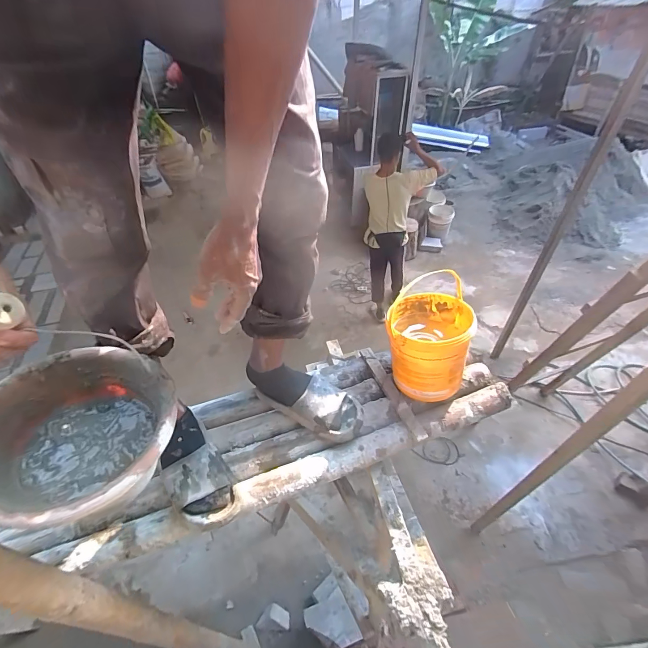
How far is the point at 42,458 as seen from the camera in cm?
51.6

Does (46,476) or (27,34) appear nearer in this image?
(27,34)

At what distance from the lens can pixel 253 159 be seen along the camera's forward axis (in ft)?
1.29

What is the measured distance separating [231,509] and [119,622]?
0.34 metres

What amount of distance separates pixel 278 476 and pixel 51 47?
0.76 meters

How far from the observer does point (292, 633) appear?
2027 mm

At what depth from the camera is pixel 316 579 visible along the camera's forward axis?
220.3cm

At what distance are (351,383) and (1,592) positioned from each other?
0.71 meters

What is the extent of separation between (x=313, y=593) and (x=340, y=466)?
1.93m

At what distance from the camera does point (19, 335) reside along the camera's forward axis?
35.8 centimetres

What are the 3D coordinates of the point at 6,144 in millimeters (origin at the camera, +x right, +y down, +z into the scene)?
(-390, -220, 427)

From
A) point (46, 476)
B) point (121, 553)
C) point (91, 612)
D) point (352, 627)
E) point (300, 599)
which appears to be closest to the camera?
point (46, 476)

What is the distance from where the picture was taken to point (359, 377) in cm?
93.5

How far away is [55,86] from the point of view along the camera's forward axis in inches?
16.10

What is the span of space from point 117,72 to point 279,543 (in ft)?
8.71

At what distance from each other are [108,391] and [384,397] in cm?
58.8

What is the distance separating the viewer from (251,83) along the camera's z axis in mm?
359

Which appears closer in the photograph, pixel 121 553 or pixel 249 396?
pixel 121 553

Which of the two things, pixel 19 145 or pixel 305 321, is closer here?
pixel 19 145

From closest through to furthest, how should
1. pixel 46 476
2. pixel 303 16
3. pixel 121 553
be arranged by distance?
1. pixel 303 16
2. pixel 46 476
3. pixel 121 553

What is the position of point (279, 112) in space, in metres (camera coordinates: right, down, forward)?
(-0.047, -0.225, 0.369)

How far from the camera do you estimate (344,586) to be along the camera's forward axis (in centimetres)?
140.3

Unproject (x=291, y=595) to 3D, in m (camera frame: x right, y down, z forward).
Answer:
(-0.204, 1.685, 2.163)
